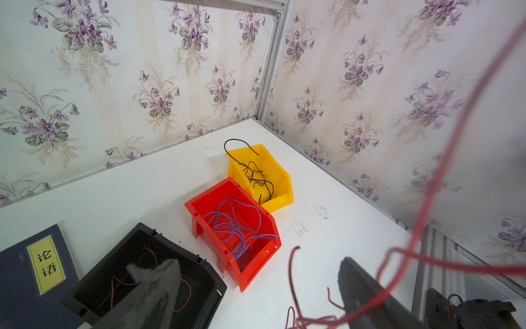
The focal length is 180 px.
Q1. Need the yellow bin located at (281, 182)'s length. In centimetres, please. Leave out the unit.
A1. 19.5

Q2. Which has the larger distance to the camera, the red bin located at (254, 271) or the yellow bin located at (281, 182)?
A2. yellow bin

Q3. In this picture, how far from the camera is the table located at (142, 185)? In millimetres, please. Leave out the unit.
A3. 461

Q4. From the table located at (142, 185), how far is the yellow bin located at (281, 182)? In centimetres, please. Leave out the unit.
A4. 35.4

